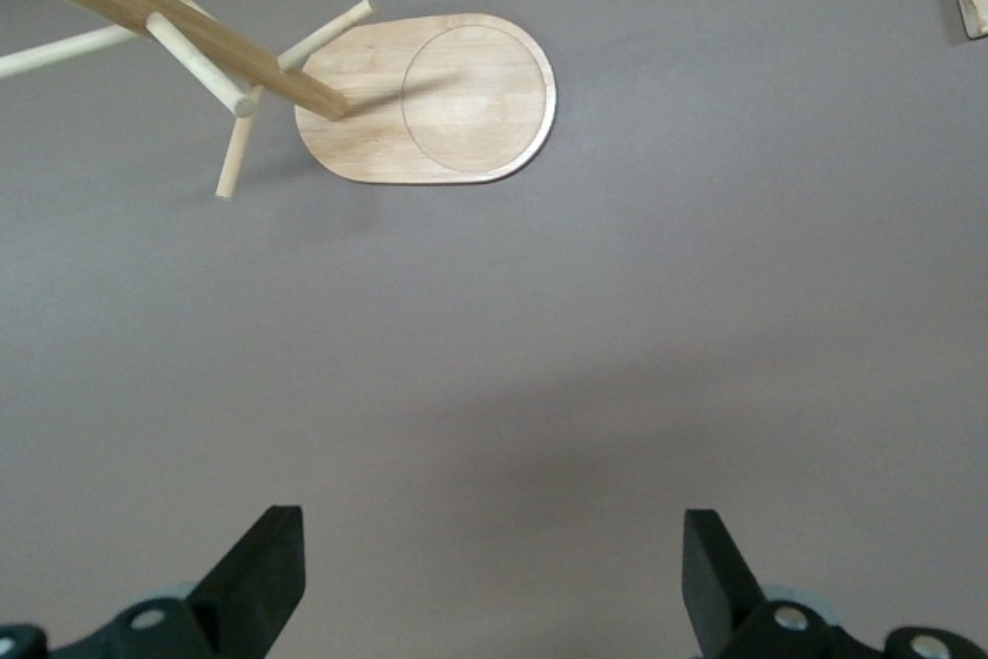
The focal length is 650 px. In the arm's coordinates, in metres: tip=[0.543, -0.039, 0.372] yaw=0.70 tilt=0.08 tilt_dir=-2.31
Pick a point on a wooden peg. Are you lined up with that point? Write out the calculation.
Wooden peg: pixel (241, 105)
Spot straight below the gripper: (559, 307)
Offset right in the picture ≈ -0.122 m
Offset up in the picture ≈ 0.127 m
Picture right, in the arm's axes = (cos(yaw), sin(yaw)) = (cos(0.70), sin(0.70)) = (0.765, 0.644)
Picture up, in the arm's axes = (-sin(yaw), cos(yaw)) = (-0.644, 0.765)
Move = offset right × picture right + offset up × picture up = -0.122 × (0.765, 0.644) + 0.127 × (-0.644, 0.765) = (-0.175, 0.019) m
Target = tip + move = (0.543, -0.039) + (-0.175, 0.019) = (0.368, -0.020) m
Length of the move = √((-0.175)² + 0.019²) = 0.176 m
Lined up (within 0.02 m)? 0.176 ≥ 0.02, so no
